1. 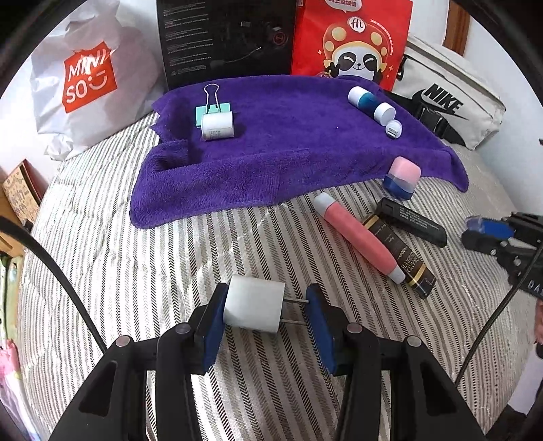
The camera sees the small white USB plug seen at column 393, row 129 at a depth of 21.3 cm.
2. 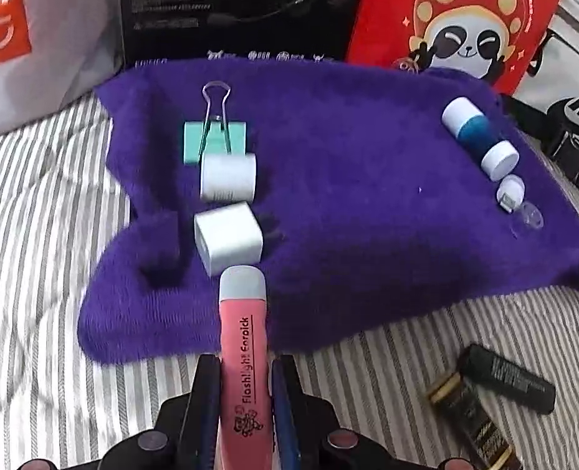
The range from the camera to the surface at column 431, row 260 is 23.4 cm.
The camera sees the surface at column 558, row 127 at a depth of 35.5 cm.
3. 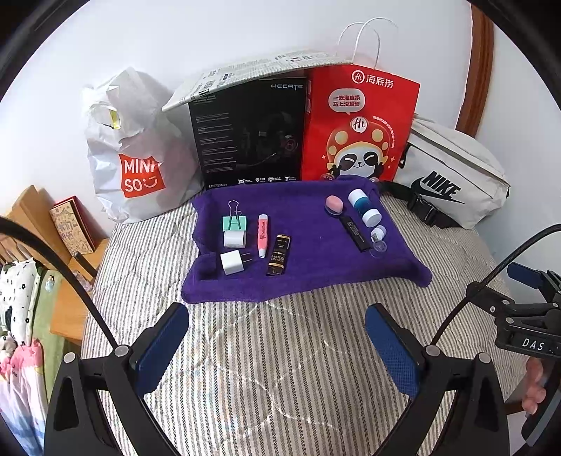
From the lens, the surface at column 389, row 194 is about 45.7 cm away.
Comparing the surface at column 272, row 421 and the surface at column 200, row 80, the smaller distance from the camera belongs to the surface at column 272, row 421.
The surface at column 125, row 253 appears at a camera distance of 34.7 cm.
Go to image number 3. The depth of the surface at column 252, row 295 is 28.4 cm.
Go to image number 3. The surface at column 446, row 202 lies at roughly 38.3 cm from the camera.
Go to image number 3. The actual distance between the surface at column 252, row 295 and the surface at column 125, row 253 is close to 27.6 cm.
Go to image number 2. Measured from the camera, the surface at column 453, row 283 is 19.0 cm away.
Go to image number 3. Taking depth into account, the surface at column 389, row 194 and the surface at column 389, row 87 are 25.3 cm apart.
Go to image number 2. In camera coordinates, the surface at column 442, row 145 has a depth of 31.6 cm.
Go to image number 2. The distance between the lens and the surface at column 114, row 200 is 22.5 cm.
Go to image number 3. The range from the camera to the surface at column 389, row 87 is 28.5 cm.
